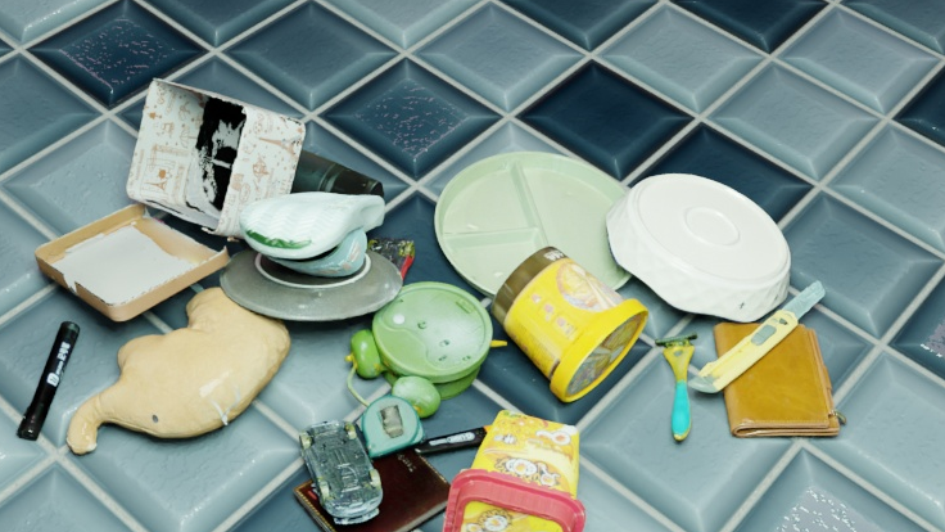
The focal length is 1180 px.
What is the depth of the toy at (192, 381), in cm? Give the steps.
Edge pixels: (75, 454), (270, 318)
True span across the view ≈ 22.2 cm
Span in the image = √((270 - 75)² + (454 - 318)²) = 238 px
Depth = focal length × true span / span in the image = 1180 × 22.2 / 238 = 110.1 cm
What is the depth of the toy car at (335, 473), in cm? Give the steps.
Edge pixels: (321, 422), (361, 523)
True span across the view ≈ 9.7 cm
Span in the image = √((361 - 321)² + (523 - 422)²) = 109 px
Depth = focal length × true span / span in the image = 1180 × 9.7 / 109 = 105.0 cm
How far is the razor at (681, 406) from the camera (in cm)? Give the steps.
Edge pixels: (668, 338), (685, 439)
True span across the view ≈ 10.1 cm
Span in the image = √((685 - 668)² + (439 - 338)²) = 102 px
Depth = focal length × true span / span in the image = 1180 × 10.1 / 102 = 116.8 cm
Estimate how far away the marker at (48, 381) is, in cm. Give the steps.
Edge pixels: (73, 322), (25, 439)
True span across the view ≈ 12.1 cm
Span in the image = √((73 - 25)² + (439 - 322)²) = 126 px
Depth = focal length × true span / span in the image = 1180 × 12.1 / 126 = 113.3 cm
